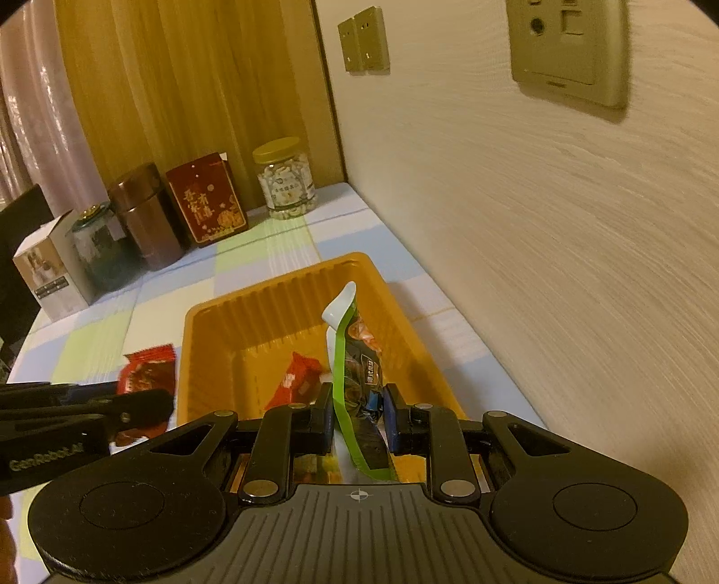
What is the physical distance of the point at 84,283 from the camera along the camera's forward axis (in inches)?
20.64

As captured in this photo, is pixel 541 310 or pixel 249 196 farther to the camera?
pixel 249 196

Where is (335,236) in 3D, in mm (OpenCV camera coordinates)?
(-35, -119, 532)

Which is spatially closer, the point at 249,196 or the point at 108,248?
the point at 108,248

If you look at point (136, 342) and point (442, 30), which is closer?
point (442, 30)

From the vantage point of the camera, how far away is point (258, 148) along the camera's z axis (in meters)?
0.566

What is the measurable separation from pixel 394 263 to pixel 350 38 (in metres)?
0.339

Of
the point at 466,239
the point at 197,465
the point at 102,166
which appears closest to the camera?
the point at 197,465

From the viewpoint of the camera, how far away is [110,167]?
0.500m

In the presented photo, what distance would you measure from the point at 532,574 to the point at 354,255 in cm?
34.9

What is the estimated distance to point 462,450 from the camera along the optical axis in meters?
0.070

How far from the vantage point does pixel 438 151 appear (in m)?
0.297

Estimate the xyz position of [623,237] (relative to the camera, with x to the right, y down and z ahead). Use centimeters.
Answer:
(13.9, -3.8, 13.3)

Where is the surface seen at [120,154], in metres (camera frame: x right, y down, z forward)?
(-0.473, -0.312, 0.495)

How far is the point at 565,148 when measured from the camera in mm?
149

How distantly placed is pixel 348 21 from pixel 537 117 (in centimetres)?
35.9

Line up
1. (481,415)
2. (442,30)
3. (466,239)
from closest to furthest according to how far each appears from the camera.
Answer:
(442,30) → (481,415) → (466,239)

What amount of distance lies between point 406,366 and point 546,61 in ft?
0.805

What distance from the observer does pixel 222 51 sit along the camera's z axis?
448 mm

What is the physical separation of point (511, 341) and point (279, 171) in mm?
471

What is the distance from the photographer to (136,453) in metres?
0.059

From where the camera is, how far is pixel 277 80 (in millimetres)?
521

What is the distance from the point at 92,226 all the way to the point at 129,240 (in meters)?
0.087
